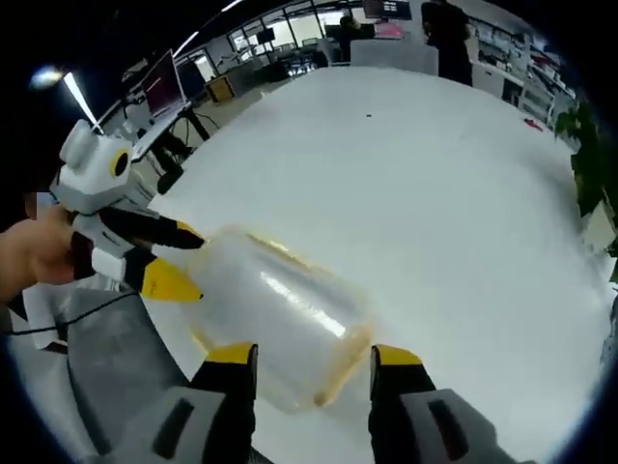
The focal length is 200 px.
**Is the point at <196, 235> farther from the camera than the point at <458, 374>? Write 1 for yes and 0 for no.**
1

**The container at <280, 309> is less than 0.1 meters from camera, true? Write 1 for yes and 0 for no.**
0

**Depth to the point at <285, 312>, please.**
Maybe 0.219 meters.

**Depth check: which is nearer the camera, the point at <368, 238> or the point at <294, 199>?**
The point at <368, 238> is nearer the lens.

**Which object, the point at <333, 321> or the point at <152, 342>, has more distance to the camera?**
The point at <152, 342> is the farther one.

